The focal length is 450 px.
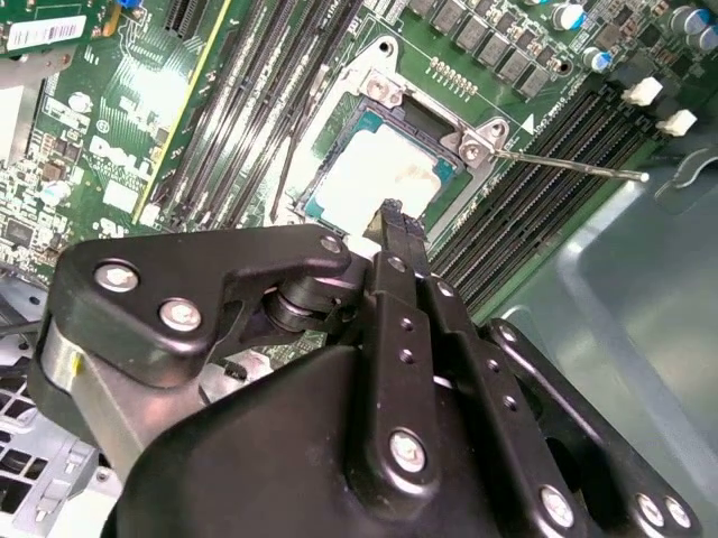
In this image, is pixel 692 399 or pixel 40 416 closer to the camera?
pixel 692 399

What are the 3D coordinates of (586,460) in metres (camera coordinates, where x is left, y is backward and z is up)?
(-0.048, -0.093, -0.041)

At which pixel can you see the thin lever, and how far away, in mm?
(571, 166), 141 mm

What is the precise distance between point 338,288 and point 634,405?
0.11 metres

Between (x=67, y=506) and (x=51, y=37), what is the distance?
18.5 centimetres

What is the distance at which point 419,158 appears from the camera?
0.18 meters

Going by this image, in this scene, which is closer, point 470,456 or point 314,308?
point 470,456

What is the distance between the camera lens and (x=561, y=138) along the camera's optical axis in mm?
181

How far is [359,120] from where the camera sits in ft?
0.58

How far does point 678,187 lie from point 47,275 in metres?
0.29

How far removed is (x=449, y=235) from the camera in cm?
21.0

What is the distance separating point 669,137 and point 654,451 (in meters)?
0.13

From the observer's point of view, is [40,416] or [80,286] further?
[40,416]

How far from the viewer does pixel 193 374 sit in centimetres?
7.2

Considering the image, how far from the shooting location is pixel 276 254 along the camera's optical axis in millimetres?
99

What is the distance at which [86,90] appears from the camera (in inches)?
6.91

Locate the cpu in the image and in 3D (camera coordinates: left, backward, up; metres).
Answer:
[375, 173], at (-0.008, -0.185, 0.039)

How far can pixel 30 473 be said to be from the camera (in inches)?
8.76

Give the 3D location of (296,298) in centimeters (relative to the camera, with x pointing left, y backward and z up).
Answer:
(1.4, -10.7, -0.8)
